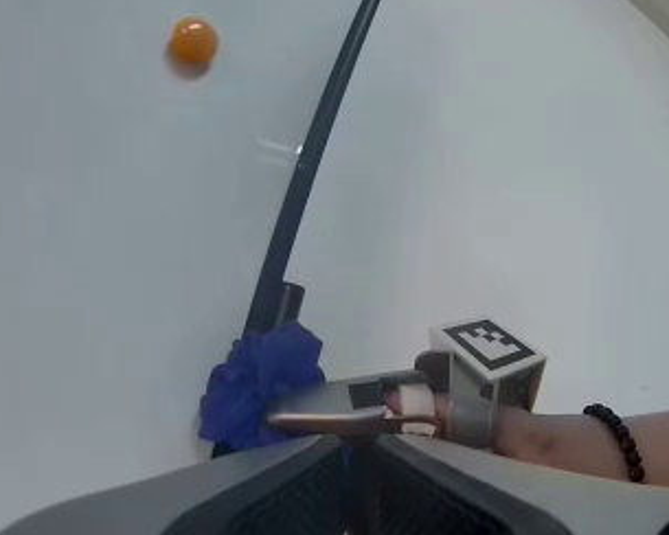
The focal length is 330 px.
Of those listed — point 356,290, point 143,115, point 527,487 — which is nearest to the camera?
point 527,487

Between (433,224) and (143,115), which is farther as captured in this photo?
(433,224)

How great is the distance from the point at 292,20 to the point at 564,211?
668 millimetres

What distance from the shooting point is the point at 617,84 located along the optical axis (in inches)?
28.21

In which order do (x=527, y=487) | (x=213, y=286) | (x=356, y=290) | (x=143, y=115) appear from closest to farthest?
(x=527, y=487) → (x=143, y=115) → (x=213, y=286) → (x=356, y=290)

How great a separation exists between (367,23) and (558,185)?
0.574 meters

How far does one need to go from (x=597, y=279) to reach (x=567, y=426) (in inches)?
25.39

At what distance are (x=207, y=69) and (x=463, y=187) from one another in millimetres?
510

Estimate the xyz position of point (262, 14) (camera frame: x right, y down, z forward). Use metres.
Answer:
(-0.060, -0.195, 0.220)

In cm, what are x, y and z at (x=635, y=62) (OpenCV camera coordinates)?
(99.9, -71.5, 75.4)

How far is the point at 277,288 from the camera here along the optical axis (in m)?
0.256

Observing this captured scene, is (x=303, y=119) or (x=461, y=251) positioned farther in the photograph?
(x=461, y=251)

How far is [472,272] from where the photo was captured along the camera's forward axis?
0.574 metres

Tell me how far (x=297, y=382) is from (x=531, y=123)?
2.445ft

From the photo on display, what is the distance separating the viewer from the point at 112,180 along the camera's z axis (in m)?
0.176

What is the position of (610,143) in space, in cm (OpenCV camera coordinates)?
(72.5, -33.8, 67.7)

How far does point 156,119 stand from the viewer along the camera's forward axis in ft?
0.614

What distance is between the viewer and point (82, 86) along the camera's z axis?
0.154 metres

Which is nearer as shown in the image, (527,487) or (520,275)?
(527,487)

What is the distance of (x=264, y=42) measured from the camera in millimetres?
226

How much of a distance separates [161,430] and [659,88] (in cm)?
156.3

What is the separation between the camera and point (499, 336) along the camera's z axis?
225 millimetres

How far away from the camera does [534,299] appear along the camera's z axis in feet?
1.932
